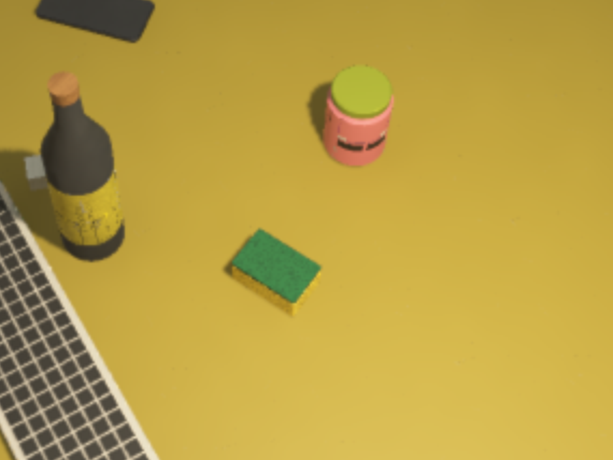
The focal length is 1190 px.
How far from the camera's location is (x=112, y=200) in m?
1.312

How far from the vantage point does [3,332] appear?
1323mm

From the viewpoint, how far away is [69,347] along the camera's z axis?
1319 millimetres

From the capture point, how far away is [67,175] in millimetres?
1228

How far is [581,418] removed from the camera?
1332 millimetres

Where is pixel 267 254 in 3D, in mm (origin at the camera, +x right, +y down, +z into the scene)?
(-45, 28, 1365)

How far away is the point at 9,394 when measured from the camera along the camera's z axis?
128.9 cm

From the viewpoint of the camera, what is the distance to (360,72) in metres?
1.405

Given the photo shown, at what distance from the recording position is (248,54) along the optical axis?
5.094 ft

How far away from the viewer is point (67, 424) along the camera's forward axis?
1279 mm

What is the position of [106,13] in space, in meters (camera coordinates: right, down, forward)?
(-0.268, -0.289, 1.566)
